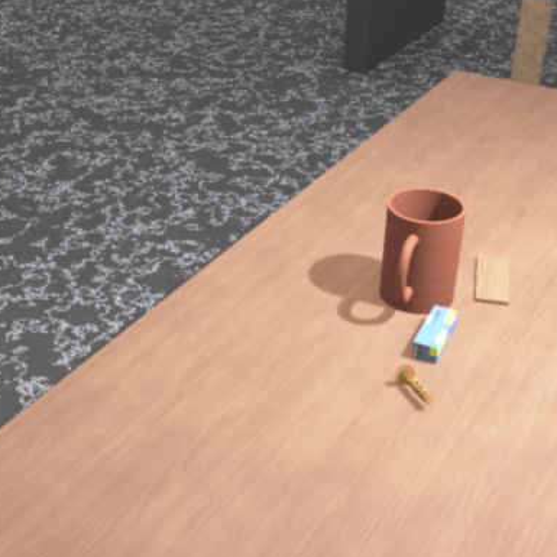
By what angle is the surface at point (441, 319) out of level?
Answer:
1 degree
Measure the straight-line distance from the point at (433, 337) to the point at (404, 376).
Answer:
6 centimeters
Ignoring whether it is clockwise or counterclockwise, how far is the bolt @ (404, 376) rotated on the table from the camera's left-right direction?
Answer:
66 degrees
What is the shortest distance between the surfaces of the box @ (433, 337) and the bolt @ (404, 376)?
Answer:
3 centimeters
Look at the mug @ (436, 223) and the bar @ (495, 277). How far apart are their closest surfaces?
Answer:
2 centimeters
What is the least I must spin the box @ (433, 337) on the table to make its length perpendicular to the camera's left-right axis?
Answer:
23 degrees
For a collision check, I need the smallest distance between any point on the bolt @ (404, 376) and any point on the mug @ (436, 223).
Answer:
8 centimeters
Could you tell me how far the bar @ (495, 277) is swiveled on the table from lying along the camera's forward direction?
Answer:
10 degrees
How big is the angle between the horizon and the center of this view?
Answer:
31 degrees
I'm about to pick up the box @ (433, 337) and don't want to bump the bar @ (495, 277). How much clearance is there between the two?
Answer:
5 centimeters
